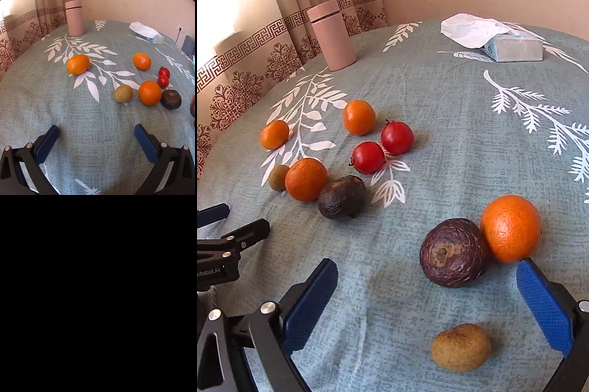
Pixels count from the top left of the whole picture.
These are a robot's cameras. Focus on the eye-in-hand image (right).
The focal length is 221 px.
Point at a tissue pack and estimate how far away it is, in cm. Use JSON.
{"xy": [514, 47], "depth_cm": 26.6}
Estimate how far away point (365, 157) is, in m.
0.176
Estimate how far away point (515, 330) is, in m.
0.099
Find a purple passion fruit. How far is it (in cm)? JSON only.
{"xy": [453, 251], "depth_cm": 11.4}
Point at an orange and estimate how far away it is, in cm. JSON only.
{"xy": [511, 229], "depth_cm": 10.5}
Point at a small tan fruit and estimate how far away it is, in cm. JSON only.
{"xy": [461, 347], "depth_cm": 8.1}
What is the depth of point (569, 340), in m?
0.051
